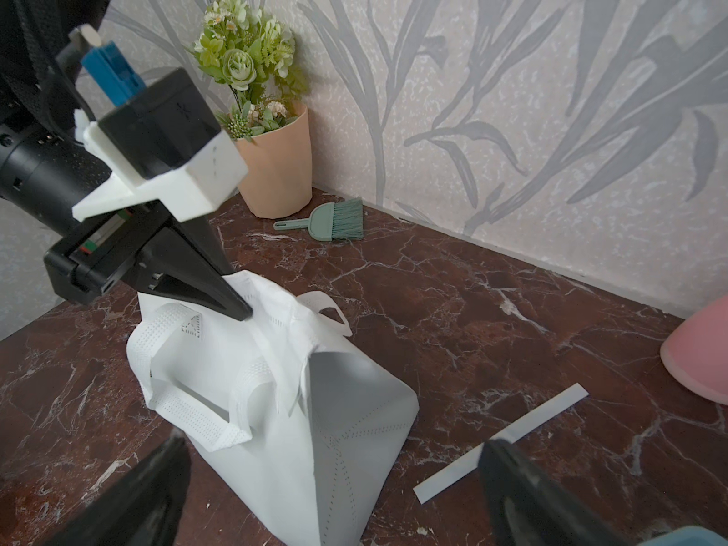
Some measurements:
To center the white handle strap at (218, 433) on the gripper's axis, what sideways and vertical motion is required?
left by 0.094 m, down by 0.127 m
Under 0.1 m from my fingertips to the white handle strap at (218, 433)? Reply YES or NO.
NO
